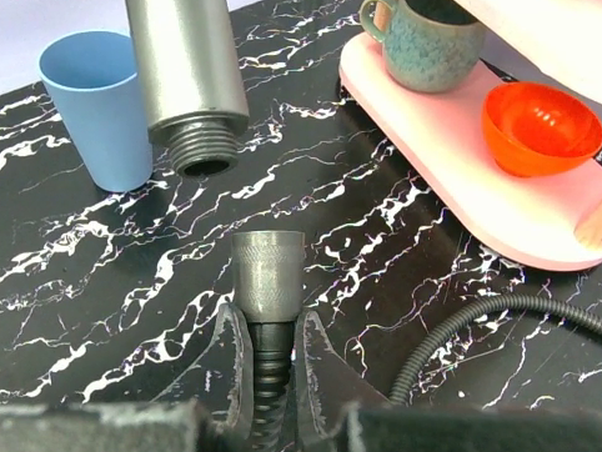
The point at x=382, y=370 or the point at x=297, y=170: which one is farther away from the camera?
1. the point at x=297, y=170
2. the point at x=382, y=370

1

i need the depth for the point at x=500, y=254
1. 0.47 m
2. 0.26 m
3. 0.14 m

1

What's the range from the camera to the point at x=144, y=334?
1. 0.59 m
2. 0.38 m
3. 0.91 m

2

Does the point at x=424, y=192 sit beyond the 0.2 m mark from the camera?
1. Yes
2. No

1

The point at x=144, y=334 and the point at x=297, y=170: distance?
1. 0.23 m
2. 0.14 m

1

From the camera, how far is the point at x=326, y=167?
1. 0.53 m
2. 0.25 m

1

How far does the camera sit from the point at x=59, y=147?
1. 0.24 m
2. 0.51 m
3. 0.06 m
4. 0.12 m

2

